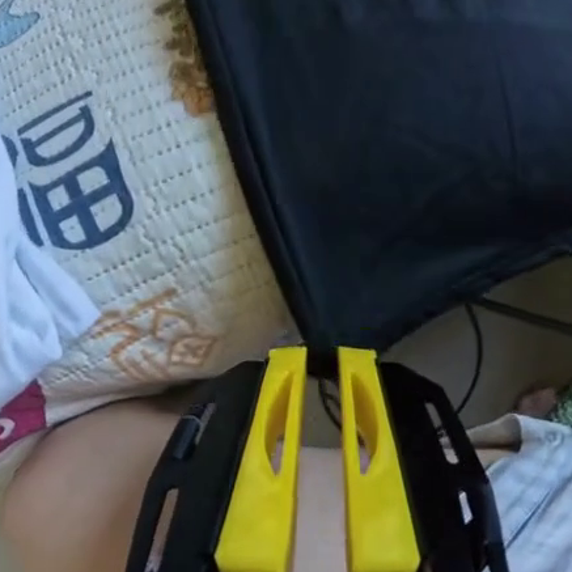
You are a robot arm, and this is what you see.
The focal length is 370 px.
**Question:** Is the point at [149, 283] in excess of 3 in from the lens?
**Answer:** Yep

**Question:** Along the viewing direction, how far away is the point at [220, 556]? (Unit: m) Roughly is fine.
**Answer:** 0.06 m

